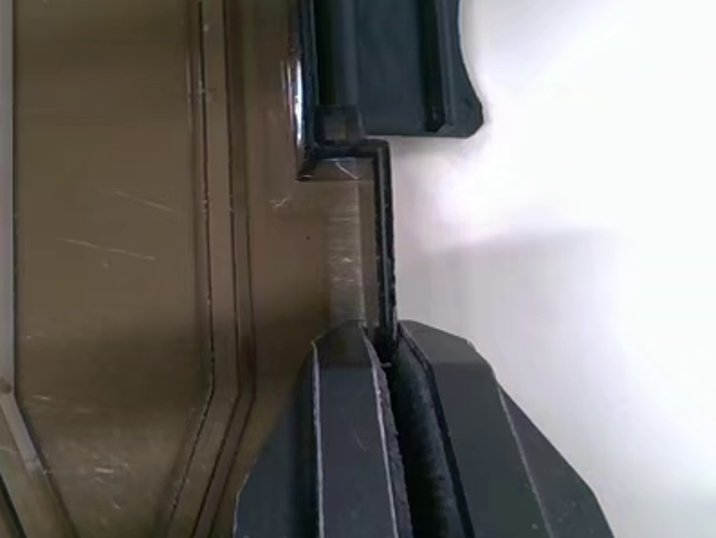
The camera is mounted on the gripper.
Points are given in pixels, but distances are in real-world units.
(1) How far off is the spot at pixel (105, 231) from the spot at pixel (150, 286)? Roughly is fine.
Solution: 0.01 meters
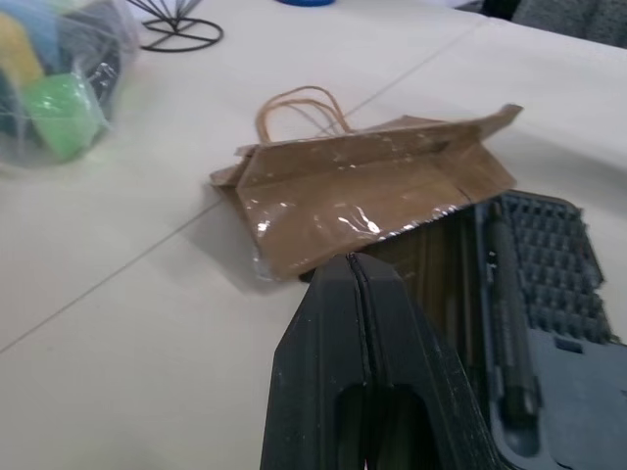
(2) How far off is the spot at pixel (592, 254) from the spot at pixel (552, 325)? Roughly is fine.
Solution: 0.07 meters
